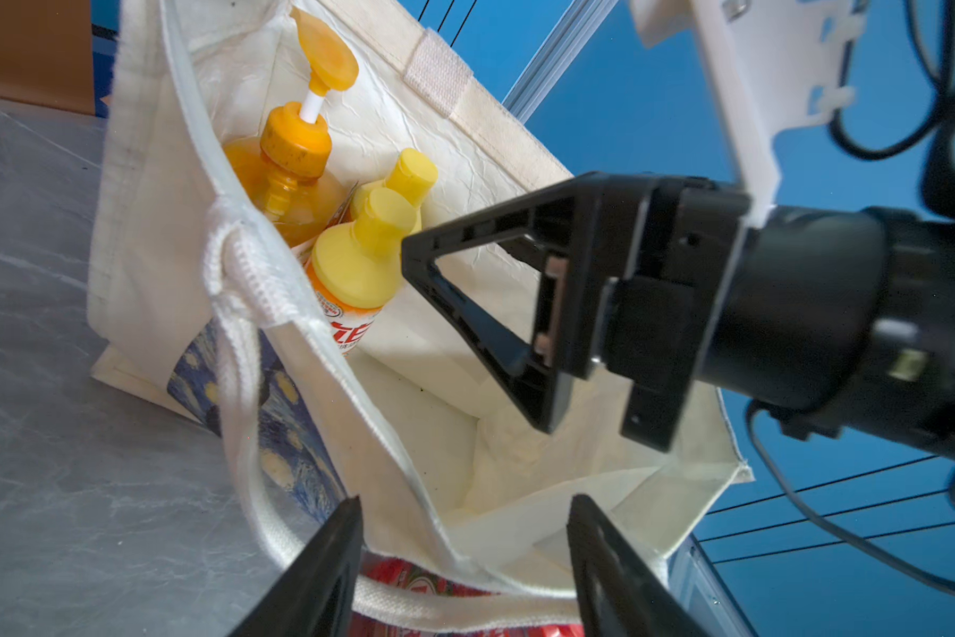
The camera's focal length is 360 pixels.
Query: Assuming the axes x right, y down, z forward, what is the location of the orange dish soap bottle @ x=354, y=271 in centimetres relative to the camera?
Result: (-6.6, -2.2, 20.5)
